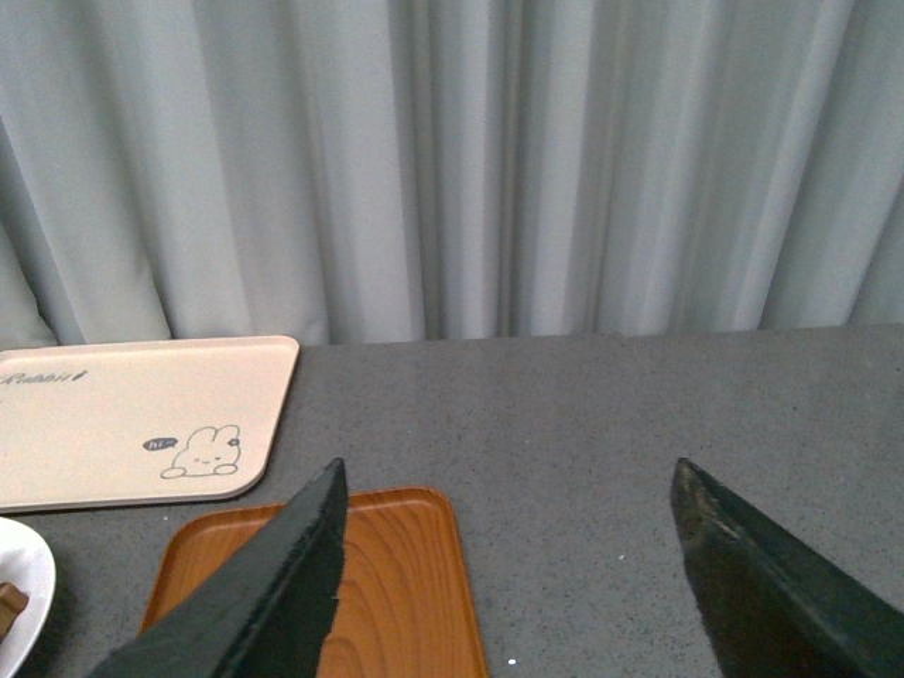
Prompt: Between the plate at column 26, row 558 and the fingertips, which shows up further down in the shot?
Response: The plate at column 26, row 558 is further down in the shot.

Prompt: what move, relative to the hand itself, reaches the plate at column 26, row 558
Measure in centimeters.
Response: Estimate: 31.1 cm left, 25.9 cm down and 18.9 cm forward.

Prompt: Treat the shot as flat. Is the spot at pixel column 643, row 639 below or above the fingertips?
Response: The spot at pixel column 643, row 639 appears below the fingertips in the shot.

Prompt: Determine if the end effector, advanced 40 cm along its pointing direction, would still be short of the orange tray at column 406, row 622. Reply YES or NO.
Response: NO

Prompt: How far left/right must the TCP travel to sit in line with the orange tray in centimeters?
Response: Looks like 4.0 cm left.

